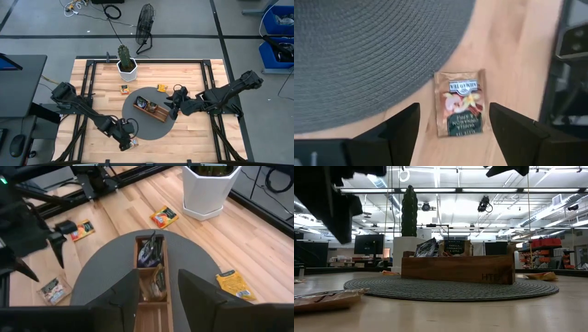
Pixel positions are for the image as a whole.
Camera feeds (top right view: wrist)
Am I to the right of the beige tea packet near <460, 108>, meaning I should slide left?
no
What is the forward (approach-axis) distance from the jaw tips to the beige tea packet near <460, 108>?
0.056 metres
